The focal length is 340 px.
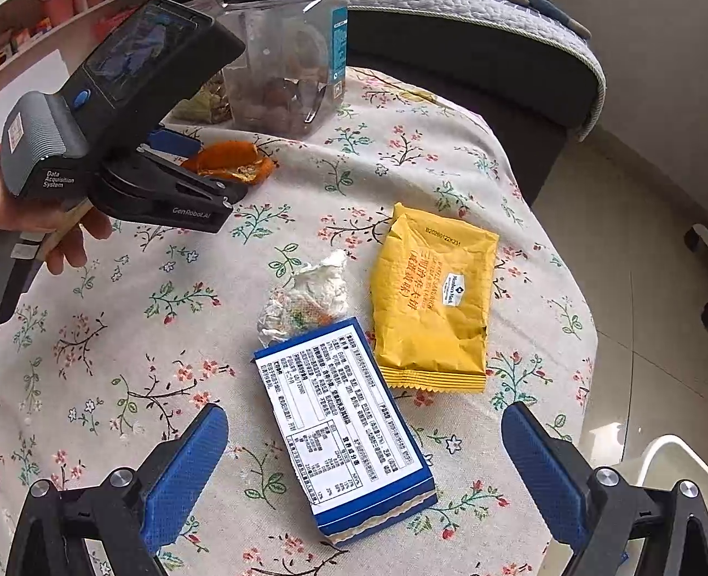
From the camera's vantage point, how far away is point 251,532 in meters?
0.13

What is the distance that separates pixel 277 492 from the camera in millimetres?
140

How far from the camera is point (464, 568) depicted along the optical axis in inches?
4.67

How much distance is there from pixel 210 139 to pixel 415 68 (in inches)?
14.08

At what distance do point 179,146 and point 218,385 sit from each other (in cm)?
19.5

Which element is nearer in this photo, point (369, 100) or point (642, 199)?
point (369, 100)

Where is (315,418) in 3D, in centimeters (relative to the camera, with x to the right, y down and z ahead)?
(-1.8, 5.9, 14.4)

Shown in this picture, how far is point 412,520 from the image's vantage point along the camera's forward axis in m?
0.13

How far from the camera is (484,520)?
0.13m

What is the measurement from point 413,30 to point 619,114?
83.4cm

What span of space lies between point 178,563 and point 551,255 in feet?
1.05

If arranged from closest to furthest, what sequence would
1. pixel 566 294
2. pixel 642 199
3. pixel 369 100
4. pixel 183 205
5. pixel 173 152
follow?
pixel 183 205
pixel 566 294
pixel 173 152
pixel 369 100
pixel 642 199

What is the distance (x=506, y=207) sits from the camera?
28.3cm

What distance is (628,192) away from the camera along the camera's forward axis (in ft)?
2.46

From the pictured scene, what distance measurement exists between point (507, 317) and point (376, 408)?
0.10 metres

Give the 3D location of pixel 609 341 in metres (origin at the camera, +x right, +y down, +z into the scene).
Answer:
(0.467, 0.088, 0.484)

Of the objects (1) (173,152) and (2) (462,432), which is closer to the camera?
(2) (462,432)

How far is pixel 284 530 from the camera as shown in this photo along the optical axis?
0.13 m

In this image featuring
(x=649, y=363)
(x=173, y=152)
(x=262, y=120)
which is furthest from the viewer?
(x=649, y=363)

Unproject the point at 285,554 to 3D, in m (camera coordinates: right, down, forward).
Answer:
(-0.035, 0.127, 0.123)

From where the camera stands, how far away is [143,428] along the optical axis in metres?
0.15

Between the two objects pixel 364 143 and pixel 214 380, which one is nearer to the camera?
pixel 214 380

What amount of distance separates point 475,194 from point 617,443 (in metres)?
0.48
